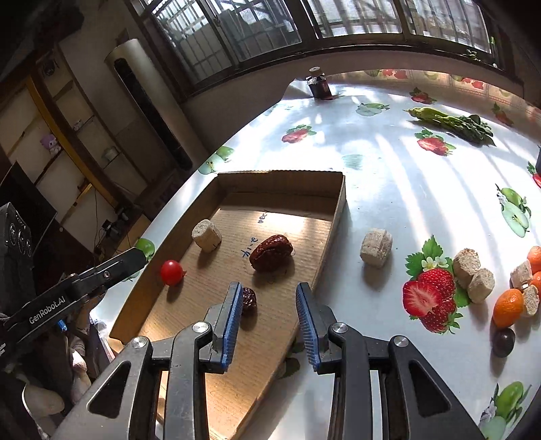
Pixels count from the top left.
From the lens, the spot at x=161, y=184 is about 1.4 m away.
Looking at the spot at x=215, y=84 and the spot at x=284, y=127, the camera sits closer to the spot at x=284, y=127.
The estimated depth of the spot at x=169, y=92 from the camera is 1.4 m.
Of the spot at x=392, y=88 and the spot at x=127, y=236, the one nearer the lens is the spot at x=392, y=88.
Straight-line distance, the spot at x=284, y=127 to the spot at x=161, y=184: 1.2 m.
